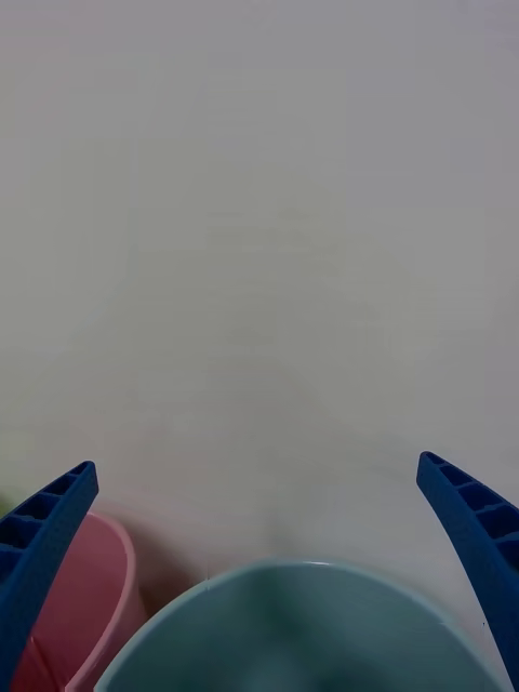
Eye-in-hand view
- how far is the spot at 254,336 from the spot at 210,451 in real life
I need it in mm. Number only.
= 79
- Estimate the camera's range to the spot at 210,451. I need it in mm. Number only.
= 245
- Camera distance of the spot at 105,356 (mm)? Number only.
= 252
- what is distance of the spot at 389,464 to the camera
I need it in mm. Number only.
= 203
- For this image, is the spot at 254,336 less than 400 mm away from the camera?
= Yes
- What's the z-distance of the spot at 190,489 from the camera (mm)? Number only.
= 261
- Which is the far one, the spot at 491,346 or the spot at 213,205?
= spot at 213,205
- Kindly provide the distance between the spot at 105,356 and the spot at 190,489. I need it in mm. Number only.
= 96
